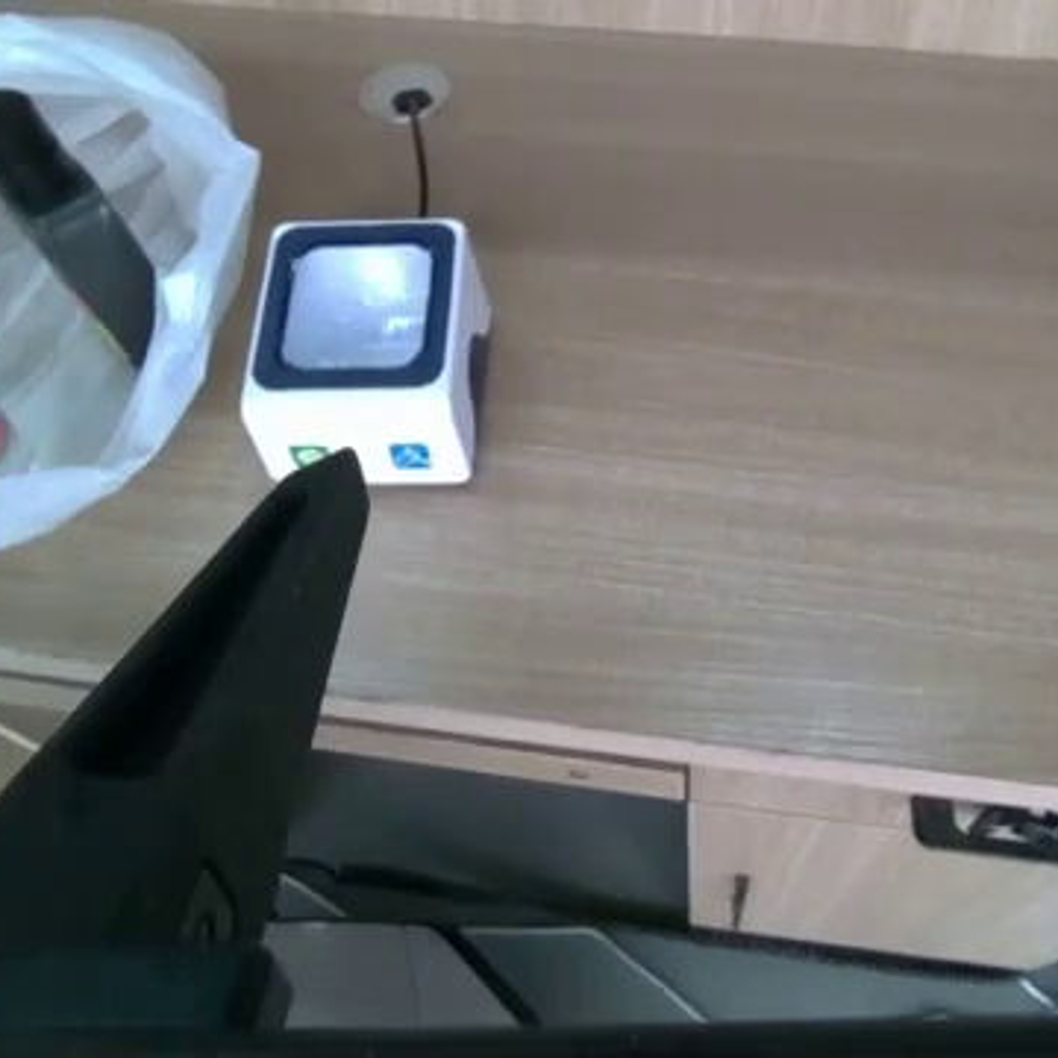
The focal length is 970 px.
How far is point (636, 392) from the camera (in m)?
0.49
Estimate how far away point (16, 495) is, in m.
0.41
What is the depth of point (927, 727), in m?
0.41
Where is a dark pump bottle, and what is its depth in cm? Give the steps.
Pixel: (48, 218)
Edge pixels: (29, 238), (97, 187)
Span in pixels = sqrt((97 - 29)^2 + (238 - 187)^2) = 85 px
Real span ≈ 3.8 cm
Depth = focal length * real span / span in pixels = 970 * 3.8 / 85 = 43.4 cm
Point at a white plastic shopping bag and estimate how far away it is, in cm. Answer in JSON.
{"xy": [19, 506], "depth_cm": 41.0}
